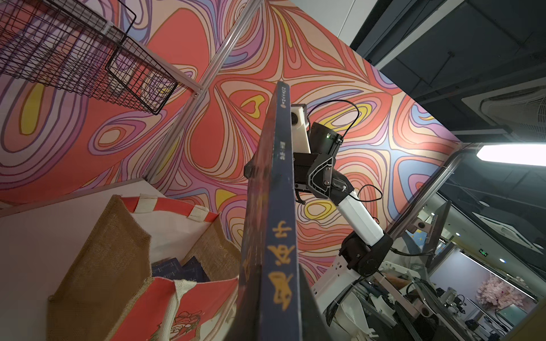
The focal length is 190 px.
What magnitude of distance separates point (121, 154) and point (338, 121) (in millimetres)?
837

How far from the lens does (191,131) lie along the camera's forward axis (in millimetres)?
865

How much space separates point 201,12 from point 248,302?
30.86 inches

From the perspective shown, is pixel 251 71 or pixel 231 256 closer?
pixel 231 256

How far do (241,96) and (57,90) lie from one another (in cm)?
54.8

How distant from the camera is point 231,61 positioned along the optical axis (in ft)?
2.688

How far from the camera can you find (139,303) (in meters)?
0.265

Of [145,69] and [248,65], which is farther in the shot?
[248,65]

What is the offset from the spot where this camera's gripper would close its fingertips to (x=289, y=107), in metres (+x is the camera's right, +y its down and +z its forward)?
(0.011, -0.091, 0.043)

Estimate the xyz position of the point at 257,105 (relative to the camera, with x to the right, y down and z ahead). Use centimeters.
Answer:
(-7.2, -25.3, 82.7)

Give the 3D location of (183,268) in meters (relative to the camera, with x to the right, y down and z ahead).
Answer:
(-0.234, 0.245, 0.495)

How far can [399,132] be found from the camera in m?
0.797

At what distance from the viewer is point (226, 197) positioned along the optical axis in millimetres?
882

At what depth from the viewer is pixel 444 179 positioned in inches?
31.34

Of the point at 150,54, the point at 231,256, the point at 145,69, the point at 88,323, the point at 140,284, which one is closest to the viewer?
the point at 140,284

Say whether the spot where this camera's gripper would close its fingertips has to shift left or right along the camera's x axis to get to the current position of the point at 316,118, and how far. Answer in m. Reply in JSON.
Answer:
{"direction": "right", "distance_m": 0.180}

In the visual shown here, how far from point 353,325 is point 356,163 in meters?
0.691

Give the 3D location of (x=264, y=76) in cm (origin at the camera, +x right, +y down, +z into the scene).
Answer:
(-4.1, -36.4, 81.2)

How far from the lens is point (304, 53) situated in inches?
31.06

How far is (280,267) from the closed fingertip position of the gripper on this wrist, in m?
0.032

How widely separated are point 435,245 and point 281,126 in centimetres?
79.5

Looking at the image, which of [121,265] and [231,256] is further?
[231,256]

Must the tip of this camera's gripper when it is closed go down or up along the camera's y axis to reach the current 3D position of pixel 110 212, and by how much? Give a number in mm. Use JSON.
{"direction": "down", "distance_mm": 24}

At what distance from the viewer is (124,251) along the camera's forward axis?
32.1cm

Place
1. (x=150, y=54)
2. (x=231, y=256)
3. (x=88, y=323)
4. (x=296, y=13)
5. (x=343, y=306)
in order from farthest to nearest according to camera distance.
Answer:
1. (x=343, y=306)
2. (x=296, y=13)
3. (x=150, y=54)
4. (x=231, y=256)
5. (x=88, y=323)

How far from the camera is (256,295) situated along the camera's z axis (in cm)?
6.4

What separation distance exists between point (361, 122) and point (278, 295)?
0.850 meters
